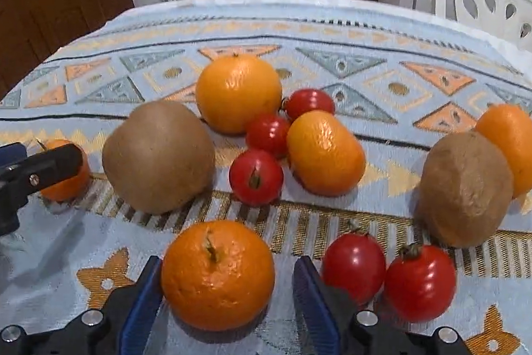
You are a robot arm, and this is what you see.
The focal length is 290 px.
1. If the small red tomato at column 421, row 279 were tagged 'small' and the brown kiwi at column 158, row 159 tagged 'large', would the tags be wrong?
no
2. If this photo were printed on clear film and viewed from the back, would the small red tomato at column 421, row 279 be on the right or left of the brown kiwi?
left
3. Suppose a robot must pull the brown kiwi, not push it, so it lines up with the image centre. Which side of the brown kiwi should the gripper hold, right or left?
right
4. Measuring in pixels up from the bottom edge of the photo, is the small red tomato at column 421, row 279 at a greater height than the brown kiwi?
no
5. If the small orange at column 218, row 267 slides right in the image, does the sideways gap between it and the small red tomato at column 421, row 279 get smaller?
yes
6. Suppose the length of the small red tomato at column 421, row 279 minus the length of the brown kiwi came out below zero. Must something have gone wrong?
no
